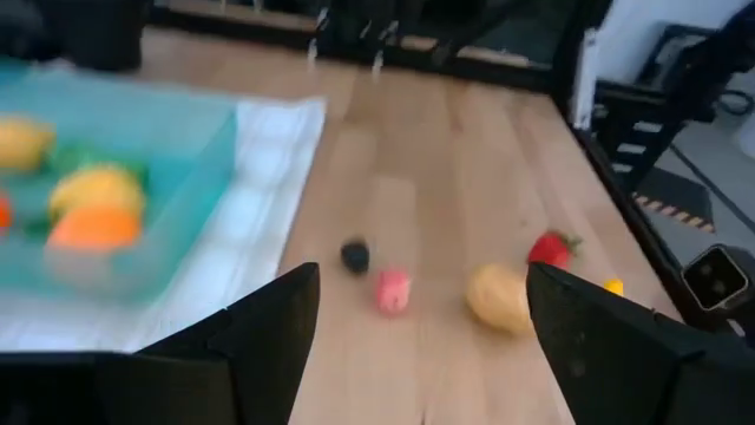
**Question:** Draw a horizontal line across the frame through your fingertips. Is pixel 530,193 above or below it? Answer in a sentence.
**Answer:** In the frame, pixel 530,193 is above the fingertips.

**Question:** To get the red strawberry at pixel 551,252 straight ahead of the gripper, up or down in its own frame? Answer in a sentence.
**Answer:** To aim directly at the red strawberry at pixel 551,252, the end effector must shift, in its own frame, down.

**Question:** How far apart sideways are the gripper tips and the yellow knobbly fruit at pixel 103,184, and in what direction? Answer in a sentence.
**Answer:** The sideways correction needed to align the end effector with the yellow knobbly fruit at pixel 103,184 is 20.7 centimeters to the left.

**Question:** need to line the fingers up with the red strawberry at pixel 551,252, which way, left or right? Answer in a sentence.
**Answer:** Relative to the end effector, the red strawberry at pixel 551,252 falls on the right.

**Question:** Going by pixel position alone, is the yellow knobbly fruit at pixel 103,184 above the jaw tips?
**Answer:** Yes.

